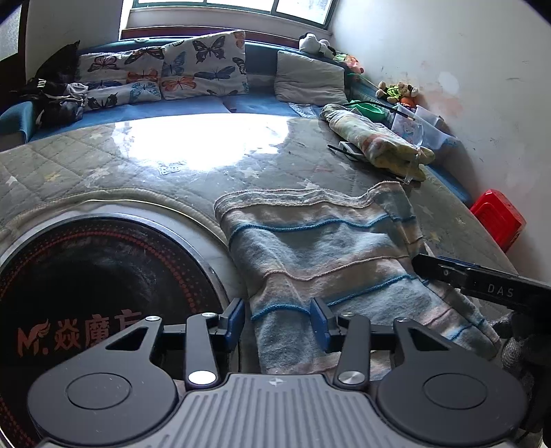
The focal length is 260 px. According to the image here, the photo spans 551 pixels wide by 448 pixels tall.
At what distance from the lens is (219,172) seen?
0.939 ft

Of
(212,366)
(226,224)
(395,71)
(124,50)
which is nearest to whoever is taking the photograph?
(212,366)

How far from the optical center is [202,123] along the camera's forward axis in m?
0.369

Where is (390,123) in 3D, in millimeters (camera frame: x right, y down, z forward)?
(808, -859, 1595)

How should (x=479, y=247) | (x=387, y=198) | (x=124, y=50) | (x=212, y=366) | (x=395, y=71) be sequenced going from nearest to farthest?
(x=212, y=366), (x=387, y=198), (x=479, y=247), (x=124, y=50), (x=395, y=71)

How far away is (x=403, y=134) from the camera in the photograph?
58.97 inches

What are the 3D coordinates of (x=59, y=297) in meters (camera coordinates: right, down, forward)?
(-0.170, 0.043, 0.143)

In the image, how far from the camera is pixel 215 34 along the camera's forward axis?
1.240m

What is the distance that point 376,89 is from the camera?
5.646 feet

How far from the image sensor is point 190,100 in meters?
1.271

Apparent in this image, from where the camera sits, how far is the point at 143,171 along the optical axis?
0.258m

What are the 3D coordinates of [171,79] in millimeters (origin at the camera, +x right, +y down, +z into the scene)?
(-661, -1013, 1268)

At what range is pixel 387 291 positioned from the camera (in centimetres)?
17.9

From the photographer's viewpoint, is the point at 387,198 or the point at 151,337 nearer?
the point at 151,337

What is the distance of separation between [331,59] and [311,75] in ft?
1.119

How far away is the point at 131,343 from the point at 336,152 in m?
0.400

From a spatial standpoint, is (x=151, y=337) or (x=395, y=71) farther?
(x=395, y=71)

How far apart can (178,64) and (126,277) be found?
5.409ft

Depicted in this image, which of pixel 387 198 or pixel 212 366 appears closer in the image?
pixel 212 366

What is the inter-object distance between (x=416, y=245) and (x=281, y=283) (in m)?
0.147

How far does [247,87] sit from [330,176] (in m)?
1.599

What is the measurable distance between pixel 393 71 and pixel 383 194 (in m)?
2.159

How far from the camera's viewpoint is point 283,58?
154.4 centimetres
